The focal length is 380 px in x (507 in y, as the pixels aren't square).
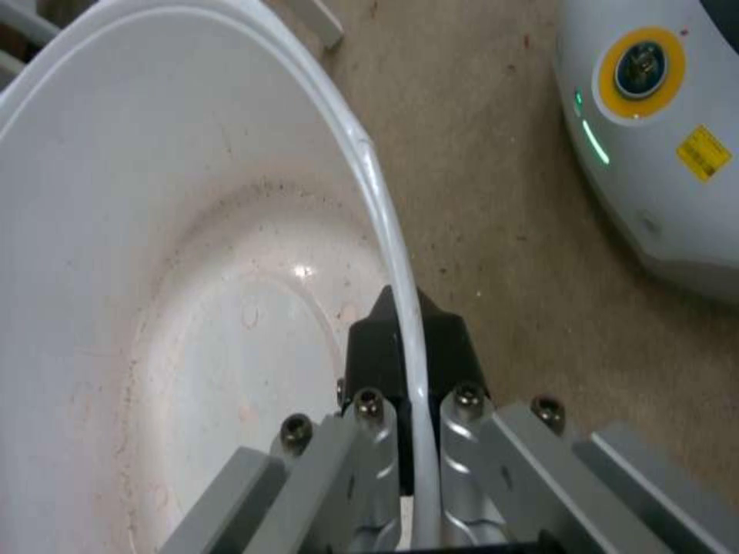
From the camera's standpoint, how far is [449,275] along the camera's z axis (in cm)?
80.6

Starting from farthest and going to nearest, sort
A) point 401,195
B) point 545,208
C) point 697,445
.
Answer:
point 401,195 > point 545,208 > point 697,445

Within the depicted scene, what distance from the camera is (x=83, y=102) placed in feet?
0.57

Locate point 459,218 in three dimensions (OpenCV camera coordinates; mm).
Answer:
(192, -96, 804)

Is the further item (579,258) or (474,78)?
(474,78)

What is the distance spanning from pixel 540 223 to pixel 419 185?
267 millimetres

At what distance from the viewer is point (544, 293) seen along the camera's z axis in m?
0.71

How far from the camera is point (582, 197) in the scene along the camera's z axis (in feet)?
2.27

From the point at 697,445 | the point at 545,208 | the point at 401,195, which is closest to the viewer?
the point at 697,445

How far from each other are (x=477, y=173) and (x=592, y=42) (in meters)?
0.32

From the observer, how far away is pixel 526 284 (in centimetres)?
72.7

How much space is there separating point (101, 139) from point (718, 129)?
56.5 centimetres

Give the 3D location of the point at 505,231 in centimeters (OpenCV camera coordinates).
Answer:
(27.3, -7.1, 75.3)

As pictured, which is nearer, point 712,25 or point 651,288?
point 712,25

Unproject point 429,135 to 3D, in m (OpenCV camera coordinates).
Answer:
(0.138, -0.244, 0.854)

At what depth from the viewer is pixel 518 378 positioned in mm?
722

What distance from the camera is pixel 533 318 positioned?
2.345 ft

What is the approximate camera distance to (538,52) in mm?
751

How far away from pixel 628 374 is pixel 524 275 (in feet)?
0.69

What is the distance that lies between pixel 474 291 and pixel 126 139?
68.3cm

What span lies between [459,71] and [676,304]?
1.741 ft

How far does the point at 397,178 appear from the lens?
2.913 feet

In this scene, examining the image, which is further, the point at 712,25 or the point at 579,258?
the point at 579,258
